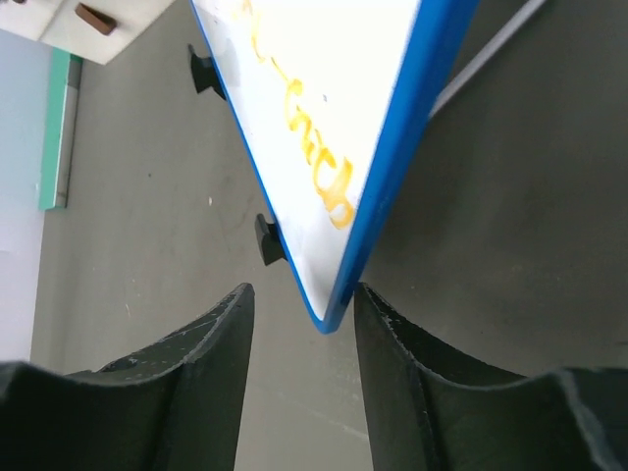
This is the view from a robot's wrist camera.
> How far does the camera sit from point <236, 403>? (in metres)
It's roughly 0.116 metres from the lens.
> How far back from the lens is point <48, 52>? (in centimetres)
Around 77.9 centimetres.
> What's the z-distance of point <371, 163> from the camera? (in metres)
It's 0.075 metres away.
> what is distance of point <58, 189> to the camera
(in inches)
The depth is 23.2 inches.
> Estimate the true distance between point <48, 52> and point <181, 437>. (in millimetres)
I'd say 976 millimetres.
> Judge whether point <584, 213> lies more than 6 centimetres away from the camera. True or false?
True.
